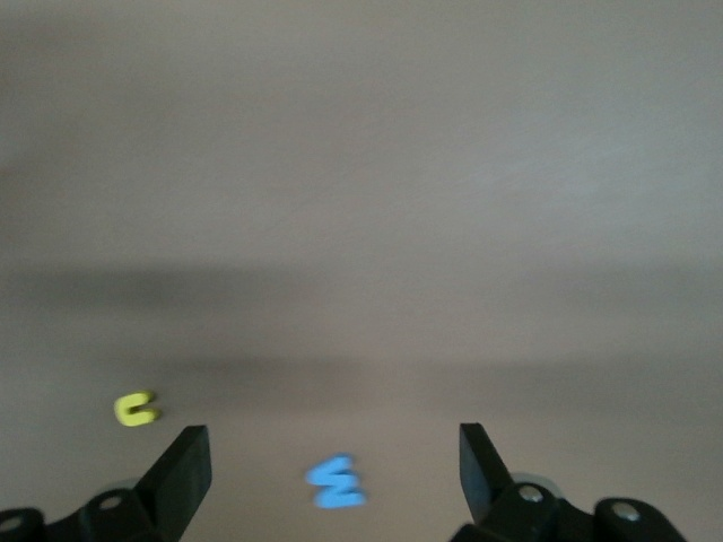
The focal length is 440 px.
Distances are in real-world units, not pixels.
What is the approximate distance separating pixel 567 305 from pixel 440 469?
0.152 m

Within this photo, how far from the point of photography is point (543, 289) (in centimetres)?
30.9

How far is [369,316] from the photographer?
31.5 centimetres

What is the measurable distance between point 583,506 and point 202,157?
1.240 ft

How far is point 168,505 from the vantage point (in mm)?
118

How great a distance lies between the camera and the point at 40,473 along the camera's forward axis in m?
0.337

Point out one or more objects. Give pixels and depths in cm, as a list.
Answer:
- blue letter (337,482): 31.9 cm
- small yellow letter (136,410): 32.6 cm

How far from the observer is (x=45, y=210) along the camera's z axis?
0.318 metres

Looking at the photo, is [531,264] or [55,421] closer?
[531,264]

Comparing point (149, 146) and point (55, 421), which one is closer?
point (149, 146)

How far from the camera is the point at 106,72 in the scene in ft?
1.008

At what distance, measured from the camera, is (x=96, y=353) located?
1.069 ft

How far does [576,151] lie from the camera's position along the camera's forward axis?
0.983 ft

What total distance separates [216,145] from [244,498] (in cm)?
26.5

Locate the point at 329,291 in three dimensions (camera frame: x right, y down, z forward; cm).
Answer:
(-2.5, 1.4, 31.4)

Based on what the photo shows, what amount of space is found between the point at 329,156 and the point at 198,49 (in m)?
0.119

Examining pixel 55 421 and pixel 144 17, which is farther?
pixel 55 421

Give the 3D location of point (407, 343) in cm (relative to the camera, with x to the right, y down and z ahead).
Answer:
(3.1, 5.1, 31.6)
